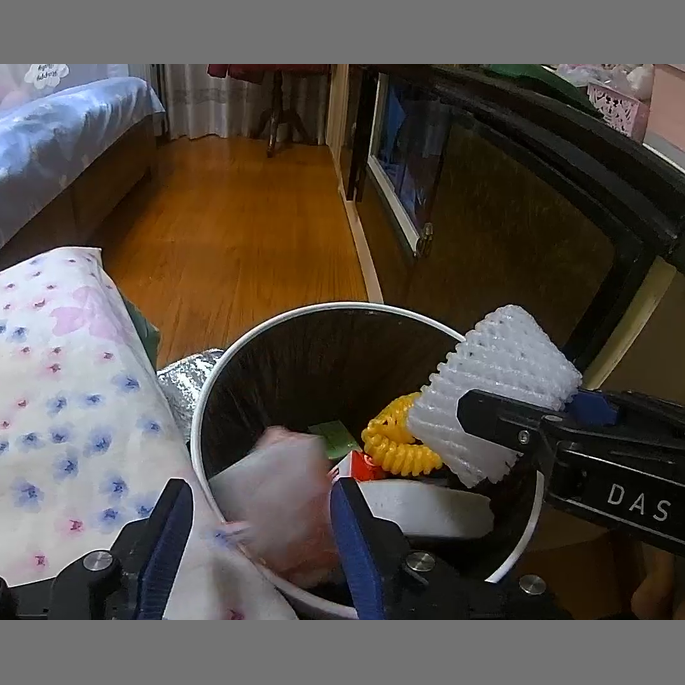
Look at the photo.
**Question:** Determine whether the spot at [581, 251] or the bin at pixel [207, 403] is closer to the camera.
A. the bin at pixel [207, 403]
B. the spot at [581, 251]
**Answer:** A.

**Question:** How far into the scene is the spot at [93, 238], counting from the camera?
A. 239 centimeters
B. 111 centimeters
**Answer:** B.

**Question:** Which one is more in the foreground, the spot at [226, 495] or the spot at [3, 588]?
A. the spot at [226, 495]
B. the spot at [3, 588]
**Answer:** B.

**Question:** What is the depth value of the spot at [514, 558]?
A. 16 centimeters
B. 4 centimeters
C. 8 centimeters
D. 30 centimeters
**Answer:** A.

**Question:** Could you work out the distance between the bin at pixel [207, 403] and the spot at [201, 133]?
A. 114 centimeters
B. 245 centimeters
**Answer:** B.

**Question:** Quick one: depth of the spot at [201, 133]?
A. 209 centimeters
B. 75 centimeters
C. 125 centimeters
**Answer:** A.

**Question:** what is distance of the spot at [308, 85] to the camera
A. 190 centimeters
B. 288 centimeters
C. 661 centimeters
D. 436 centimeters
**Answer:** A.

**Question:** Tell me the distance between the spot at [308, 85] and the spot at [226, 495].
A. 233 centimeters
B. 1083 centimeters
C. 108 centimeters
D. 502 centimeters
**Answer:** A.

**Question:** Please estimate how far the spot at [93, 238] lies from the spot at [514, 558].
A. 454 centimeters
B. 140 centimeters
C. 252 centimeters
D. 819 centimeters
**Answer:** B.

